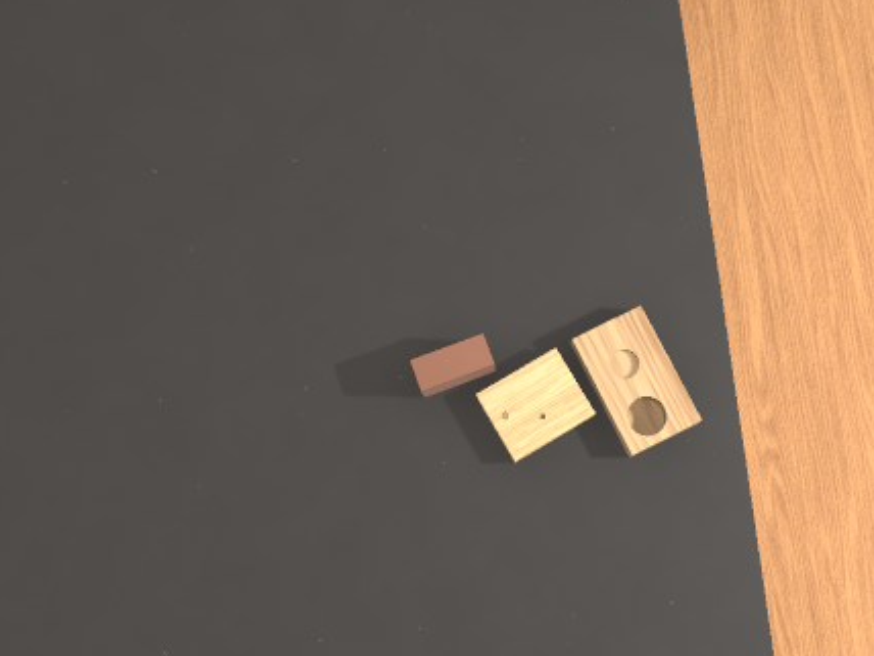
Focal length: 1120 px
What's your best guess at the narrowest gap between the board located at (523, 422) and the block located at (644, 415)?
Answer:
About 0.4 in.
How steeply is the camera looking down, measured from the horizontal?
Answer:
About 78 deg.
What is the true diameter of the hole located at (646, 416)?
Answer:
About 1.4 in.
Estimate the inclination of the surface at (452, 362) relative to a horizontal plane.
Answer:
About 0 deg.
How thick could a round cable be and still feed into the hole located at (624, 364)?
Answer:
About 1.0 in.
